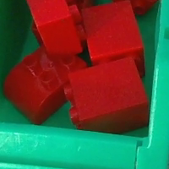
### i need the depth for the green bin at (41, 146)
I need it in m.
0.167

### Is pixel (72, 133) nearer the camera than pixel (92, 56) is?
yes

### How far is pixel (48, 27) from me, looking through this camera in m?
0.185

### Tell me the distance from the camera to pixel (77, 51). I need it in m.
0.205

### Length of the straight line joining pixel (72, 133) and pixel (92, 56) in m?
0.055

### What is the distance between the camera and pixel (85, 45) in m?
0.210

### Need depth of pixel (62, 34) from the camera. I need it in m.
0.191

